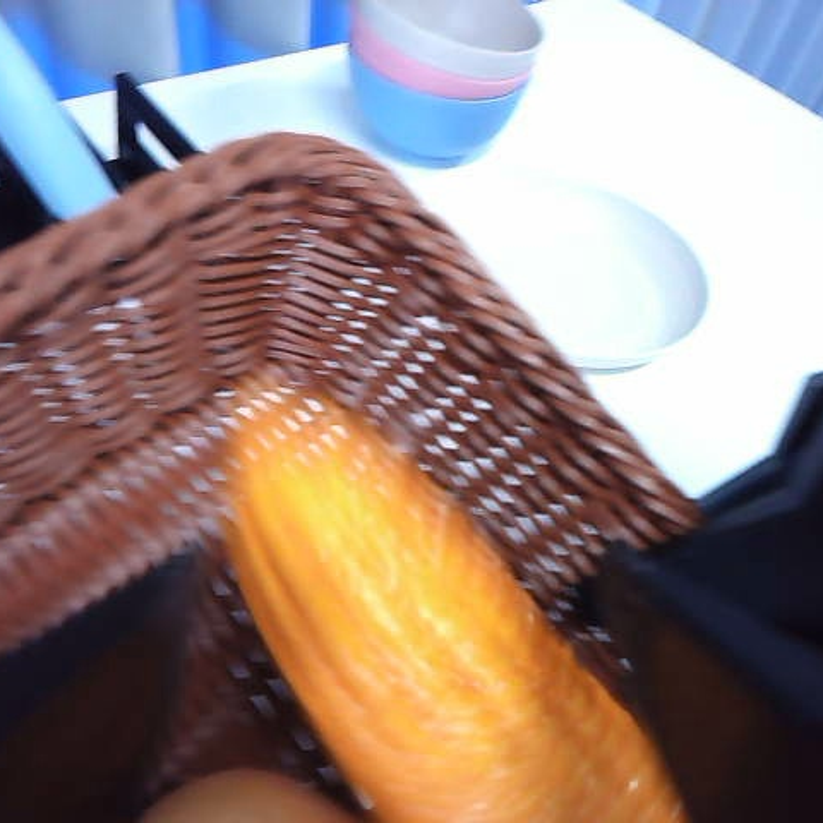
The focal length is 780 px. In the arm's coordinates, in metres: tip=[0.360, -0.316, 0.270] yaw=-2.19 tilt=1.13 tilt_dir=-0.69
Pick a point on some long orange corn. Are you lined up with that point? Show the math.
Long orange corn: at (431, 672)
Spot straight below the gripper: (352, 761)
Gap right in the image ≈ 0.019 m
Gap up in the image ≈ 0.020 m
Image right, in the arm's axes = (cos(yaw), sin(yaw)) = (cos(-2.19), sin(-2.19)) = (-0.580, -0.814)
Image up, in the arm's axes = (-sin(yaw), cos(yaw)) = (0.814, -0.580)
Move = gap right · image right + gap up · image up = 0.019 · (-0.580, -0.814) + 0.020 · (0.814, -0.580) = (0.005, -0.027) m
Goal = tip + move = (0.360, -0.316) + (0.005, -0.027) = (0.365, -0.343) m
Length of the move = √(0.005² + (-0.027)²) = 0.027 m
Lined up (within 0.02 m)? 0.027 ≥ 0.02, so no
